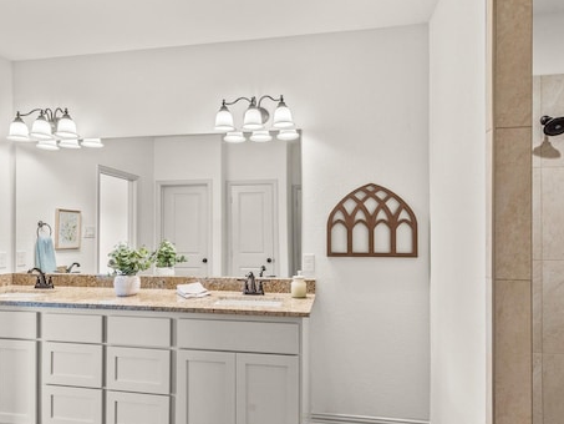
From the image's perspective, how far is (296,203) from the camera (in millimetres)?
2736

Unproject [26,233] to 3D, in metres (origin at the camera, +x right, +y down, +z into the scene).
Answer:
(-1.94, 0.17, 3.08)

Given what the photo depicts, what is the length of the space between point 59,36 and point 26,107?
0.69 meters

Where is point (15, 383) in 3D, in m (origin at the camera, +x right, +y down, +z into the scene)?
(-1.61, 1.04, 2.42)

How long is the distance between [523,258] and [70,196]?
294 cm

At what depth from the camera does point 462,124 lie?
1.95 meters

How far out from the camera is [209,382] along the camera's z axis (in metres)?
2.22

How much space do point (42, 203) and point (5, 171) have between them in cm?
37

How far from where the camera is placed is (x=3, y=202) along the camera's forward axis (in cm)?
304

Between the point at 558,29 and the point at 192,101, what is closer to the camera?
the point at 558,29

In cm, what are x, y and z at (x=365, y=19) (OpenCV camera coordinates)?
(52, -120, 258)

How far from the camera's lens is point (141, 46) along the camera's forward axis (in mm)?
2920

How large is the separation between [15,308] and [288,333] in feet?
5.49

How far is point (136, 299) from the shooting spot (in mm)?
2482

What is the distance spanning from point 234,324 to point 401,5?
6.79 ft

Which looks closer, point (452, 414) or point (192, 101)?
point (452, 414)

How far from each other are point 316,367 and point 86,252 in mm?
1851

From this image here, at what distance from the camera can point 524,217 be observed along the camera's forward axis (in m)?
1.53

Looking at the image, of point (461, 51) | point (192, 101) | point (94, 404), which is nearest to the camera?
point (461, 51)

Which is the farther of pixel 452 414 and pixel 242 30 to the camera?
pixel 242 30

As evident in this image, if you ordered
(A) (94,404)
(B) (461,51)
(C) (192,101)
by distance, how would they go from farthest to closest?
(C) (192,101), (A) (94,404), (B) (461,51)

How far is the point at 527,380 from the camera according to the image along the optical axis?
59.0 inches

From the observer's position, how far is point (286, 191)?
9.00 ft
